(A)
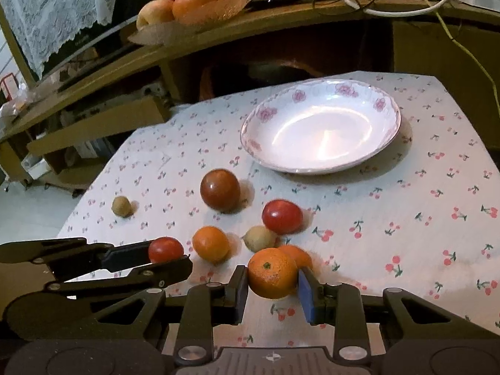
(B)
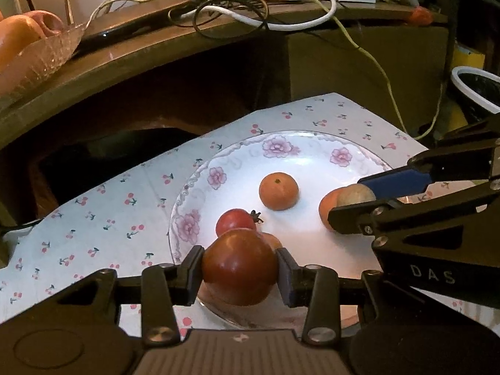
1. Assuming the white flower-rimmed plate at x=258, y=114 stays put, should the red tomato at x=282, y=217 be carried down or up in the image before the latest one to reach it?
Up.
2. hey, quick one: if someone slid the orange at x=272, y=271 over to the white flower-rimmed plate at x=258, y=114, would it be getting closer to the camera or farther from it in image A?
Farther.
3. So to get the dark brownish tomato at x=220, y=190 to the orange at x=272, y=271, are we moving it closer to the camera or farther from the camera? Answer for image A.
Closer.
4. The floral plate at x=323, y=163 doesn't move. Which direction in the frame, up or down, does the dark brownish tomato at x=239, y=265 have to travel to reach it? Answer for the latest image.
Up.
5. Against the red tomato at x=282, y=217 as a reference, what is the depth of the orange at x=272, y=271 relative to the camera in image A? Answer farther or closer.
Closer.
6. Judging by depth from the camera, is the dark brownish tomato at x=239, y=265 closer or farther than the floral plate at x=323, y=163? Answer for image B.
Closer.
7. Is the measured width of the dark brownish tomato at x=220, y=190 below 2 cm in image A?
Nope.
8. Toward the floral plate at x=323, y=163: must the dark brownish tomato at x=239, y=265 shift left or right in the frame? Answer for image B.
Right.
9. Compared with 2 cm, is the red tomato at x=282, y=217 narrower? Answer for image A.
Nope.
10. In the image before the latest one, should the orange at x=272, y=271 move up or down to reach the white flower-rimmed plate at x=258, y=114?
Up.
